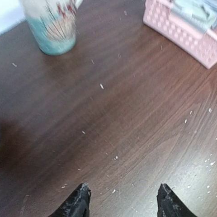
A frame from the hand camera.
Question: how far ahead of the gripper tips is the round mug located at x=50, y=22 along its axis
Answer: roughly 6.0 inches

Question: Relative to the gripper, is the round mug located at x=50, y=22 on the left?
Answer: yes

